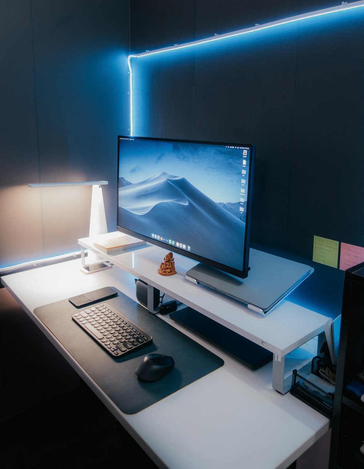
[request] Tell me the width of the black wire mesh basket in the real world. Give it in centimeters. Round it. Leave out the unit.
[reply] 13
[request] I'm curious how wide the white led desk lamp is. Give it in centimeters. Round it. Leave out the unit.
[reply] 29
